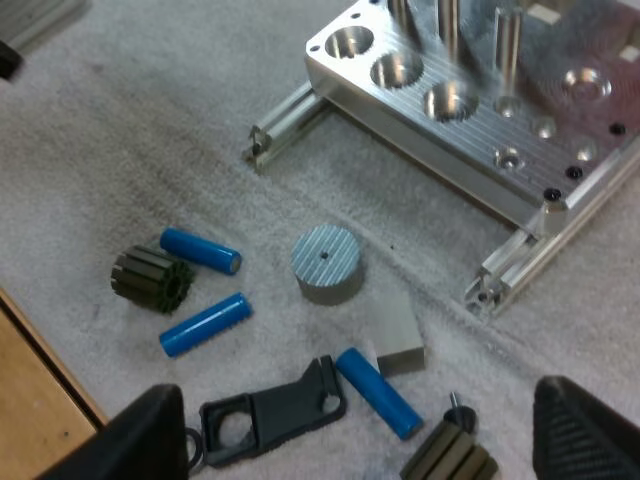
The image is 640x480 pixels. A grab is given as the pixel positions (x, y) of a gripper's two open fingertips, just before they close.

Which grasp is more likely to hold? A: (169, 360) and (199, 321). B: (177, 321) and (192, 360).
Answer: B

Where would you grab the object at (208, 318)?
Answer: [[198, 306], [218, 349]]

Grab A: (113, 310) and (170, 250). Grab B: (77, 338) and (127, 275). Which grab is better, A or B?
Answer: A

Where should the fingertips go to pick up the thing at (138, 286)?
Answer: [[106, 287], [207, 277]]

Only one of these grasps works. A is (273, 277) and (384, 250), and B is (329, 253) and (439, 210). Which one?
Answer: A

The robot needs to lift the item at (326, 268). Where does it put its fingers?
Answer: [[283, 285], [375, 253]]

